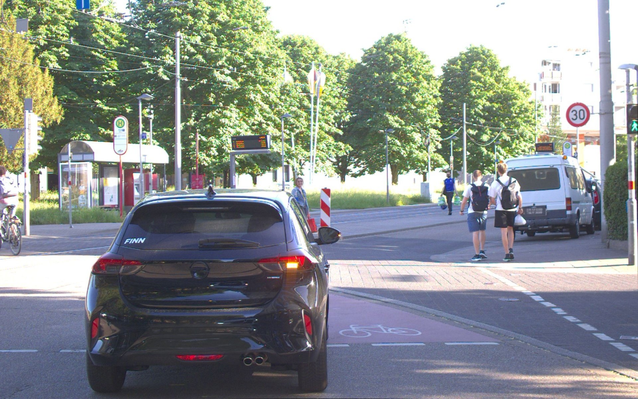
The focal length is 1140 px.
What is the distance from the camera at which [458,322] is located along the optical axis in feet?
40.1

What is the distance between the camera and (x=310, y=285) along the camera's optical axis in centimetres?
748

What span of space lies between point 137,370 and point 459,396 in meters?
2.25

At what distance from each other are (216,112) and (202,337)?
54212mm

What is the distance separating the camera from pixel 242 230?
765cm

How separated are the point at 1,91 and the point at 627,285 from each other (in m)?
35.5

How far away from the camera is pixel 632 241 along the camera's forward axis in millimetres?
23686

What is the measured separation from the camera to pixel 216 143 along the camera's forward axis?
59.9 metres

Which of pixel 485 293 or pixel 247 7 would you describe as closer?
pixel 485 293

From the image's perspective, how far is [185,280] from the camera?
7.33m

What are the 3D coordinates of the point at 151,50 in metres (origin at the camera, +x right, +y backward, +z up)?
(-8.48, -58.22, 7.35)

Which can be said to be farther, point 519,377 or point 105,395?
point 519,377

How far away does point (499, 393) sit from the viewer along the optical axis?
26.8ft

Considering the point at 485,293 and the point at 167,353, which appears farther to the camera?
the point at 485,293

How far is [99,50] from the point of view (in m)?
59.1

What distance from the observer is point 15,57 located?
4697 centimetres

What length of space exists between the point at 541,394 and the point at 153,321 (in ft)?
9.20

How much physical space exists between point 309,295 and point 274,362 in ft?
1.63

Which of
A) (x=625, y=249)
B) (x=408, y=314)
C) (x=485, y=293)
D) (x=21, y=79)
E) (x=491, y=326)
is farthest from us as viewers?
(x=21, y=79)

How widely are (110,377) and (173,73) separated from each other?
50.3m

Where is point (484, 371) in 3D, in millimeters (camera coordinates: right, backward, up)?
(1342, -9132, -1400)

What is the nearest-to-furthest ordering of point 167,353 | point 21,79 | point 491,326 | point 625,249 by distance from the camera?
point 167,353, point 491,326, point 625,249, point 21,79

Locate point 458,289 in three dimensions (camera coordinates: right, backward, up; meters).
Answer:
(1.96, -15.85, -1.29)
